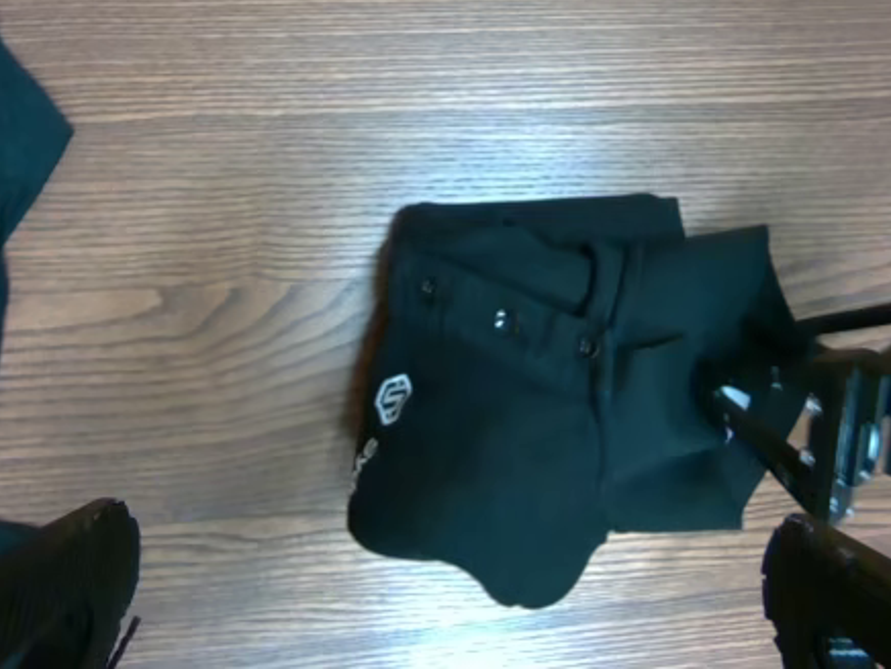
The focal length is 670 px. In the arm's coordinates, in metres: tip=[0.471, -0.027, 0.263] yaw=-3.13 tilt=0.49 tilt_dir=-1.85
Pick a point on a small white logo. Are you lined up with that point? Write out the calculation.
Small white logo: pixel (397, 389)
Where the gripper would land: (380, 378)
Gap right in the picture ≈ 0.008 m
Gap up in the picture ≈ -0.004 m
Picture right, in the arm's axes = (cos(yaw), sin(yaw)) = (cos(-3.13), sin(-3.13)) = (-1.000, -0.012)
Picture up, in the arm's axes = (-sin(yaw), cos(yaw)) = (0.012, -1.000)
Move = gap right · picture right + gap up · picture up = 0.008 · (-1.000, -0.012) + (-0.004) · (0.012, -1.000) = (-0.008, 0.004) m
Goal = tip + move = (0.471, -0.027) + (-0.008, 0.004) = (0.463, -0.023) m
Distance to move = √((-0.008)² + 0.004²) = 0.009 m
Lined up (within 0.02 m)? 0.009 < 0.02, so yes
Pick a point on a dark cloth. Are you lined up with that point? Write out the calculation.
Dark cloth: pixel (565, 311)
Where the gripper would land: (380, 378)
Gap right in the picture ≈ 0.078 m
Gap up in the picture ≈ 0.033 m
Picture right, in the arm's axes = (cos(yaw), sin(yaw)) = (cos(-3.13), sin(-3.13)) = (-1.000, -0.012)
Picture up, in the arm's axes = (-sin(yaw), cos(yaw)) = (0.012, -1.000)
Move = gap right · picture right + gap up · picture up = 0.078 · (-1.000, -0.012) + 0.033 · (0.012, -1.000) = (-0.078, -0.034) m
Goal = tip + move = (0.471, -0.027) + (-0.078, -0.034) = (0.393, -0.061) m
Distance to move = √((-0.078)² + (-0.034)²) = 0.085 m
Lined up (within 0.02 m)? 0.085 ≥ 0.02, so no
